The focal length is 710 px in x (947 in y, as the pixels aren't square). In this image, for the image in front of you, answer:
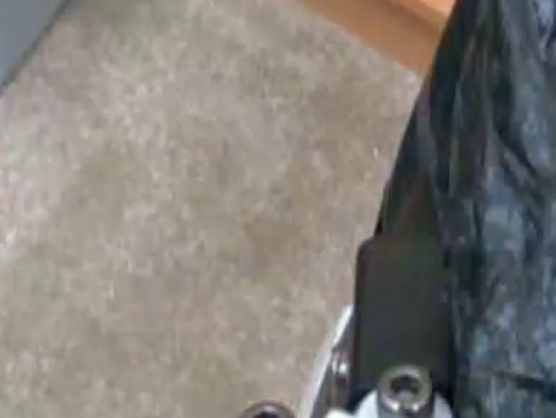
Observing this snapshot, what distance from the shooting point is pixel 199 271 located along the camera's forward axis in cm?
52.9

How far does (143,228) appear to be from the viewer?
544 millimetres

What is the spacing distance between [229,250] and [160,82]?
13.9 cm

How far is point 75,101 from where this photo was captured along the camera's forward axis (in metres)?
0.595

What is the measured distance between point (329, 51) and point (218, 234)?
181 mm

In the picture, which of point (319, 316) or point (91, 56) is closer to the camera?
point (319, 316)

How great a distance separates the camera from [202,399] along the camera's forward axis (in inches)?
19.03

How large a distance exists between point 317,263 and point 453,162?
0.429 metres

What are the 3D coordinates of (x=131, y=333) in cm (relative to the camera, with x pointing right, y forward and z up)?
(-9.6, 50.3, -6.4)

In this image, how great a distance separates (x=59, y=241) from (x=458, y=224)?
467 mm

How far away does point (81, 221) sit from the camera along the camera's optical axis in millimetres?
543

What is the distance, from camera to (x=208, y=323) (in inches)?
20.07

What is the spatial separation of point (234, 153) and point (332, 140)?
8.2 centimetres

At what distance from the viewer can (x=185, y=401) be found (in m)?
0.483

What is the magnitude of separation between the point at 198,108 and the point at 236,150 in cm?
4.6

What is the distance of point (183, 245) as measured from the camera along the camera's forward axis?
539mm

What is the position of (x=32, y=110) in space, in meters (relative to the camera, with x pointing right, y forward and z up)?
(-0.187, 0.589, 0.058)

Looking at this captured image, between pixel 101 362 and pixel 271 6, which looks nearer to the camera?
pixel 101 362

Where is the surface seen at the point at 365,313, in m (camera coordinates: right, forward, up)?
(0.014, 0.107, -0.012)

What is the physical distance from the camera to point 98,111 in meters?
0.592
